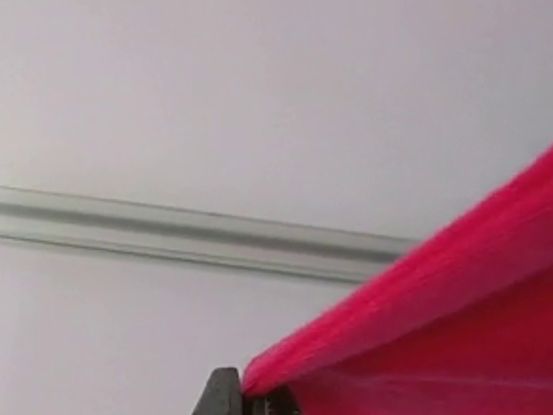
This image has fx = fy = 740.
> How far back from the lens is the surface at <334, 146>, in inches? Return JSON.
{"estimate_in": 16}
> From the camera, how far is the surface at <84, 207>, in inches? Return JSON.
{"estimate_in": 19}
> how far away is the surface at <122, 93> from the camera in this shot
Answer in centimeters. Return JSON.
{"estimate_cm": 37}
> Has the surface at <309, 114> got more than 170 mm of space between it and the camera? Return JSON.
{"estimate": true}
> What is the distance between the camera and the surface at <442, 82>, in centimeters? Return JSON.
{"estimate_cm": 34}
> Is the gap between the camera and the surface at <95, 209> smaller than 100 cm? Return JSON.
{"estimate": true}
